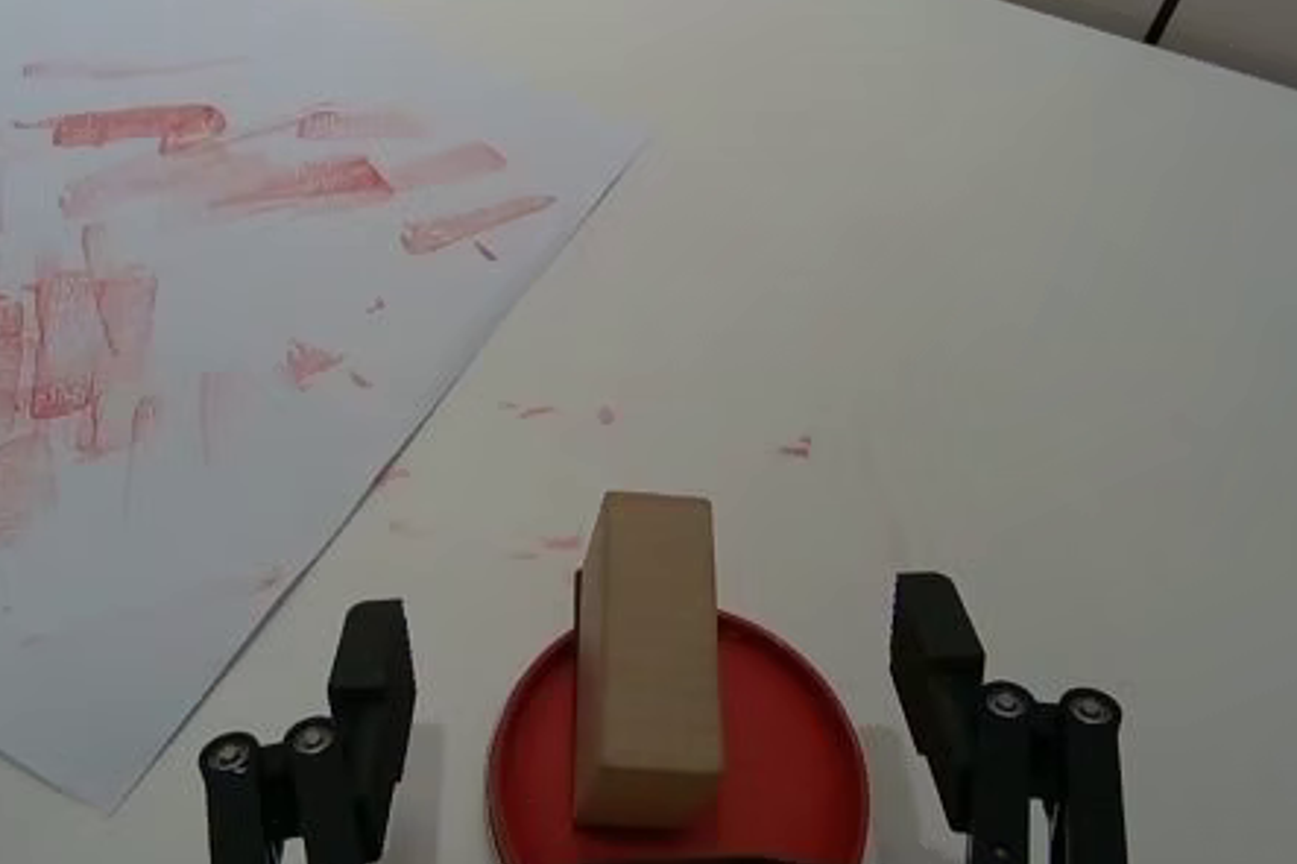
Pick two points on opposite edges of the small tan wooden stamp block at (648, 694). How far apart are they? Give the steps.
Physical size ~ 5.3 cm
Endpoints: (648, 493), (648, 830)
Apparent size = 830 - 493 = 337 px
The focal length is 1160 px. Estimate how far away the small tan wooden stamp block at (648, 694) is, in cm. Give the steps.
Distance = focal length * physical size / apparent size = 1160 * 5.3 / 337 = 18.2 cm
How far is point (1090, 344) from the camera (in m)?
0.30
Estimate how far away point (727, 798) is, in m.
0.19
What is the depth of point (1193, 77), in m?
0.39
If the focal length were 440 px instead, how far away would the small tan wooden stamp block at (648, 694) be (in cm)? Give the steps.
Distance = focal length * physical size / apparent size = 440 * 5.3 / 337 = 6.9 cm
